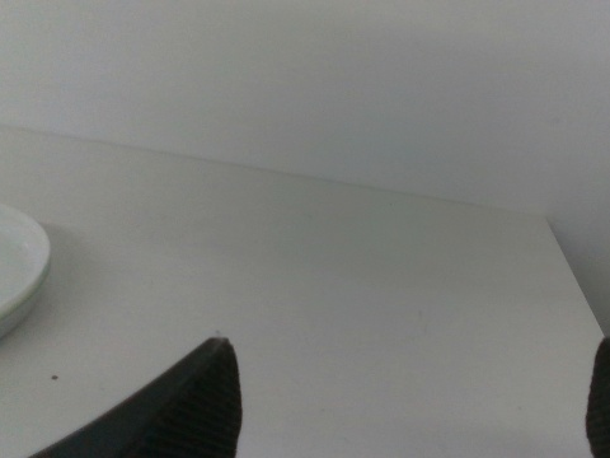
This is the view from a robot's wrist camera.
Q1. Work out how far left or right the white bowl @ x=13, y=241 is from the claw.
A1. left: 28.7 cm

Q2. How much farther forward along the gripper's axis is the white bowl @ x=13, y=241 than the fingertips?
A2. 30.2 cm

